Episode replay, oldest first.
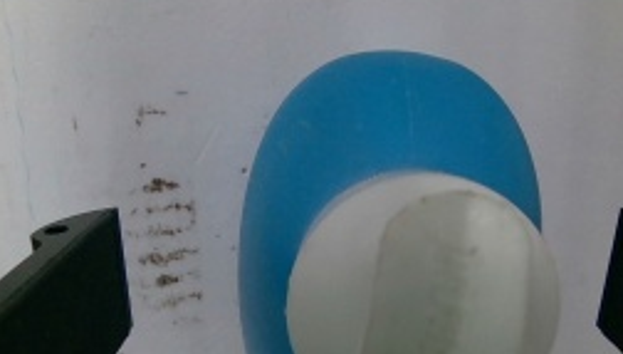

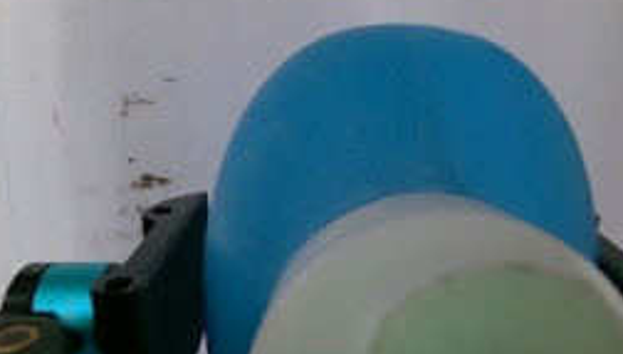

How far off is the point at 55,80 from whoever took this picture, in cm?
about 22.8 centimetres
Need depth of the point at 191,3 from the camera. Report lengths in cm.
about 22.4 centimetres
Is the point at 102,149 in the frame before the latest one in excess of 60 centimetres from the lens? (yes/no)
no
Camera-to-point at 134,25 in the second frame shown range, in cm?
about 22.5 centimetres
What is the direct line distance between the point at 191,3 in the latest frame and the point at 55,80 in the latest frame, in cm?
about 6.6 centimetres
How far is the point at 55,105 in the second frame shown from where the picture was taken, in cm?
about 22.9 centimetres
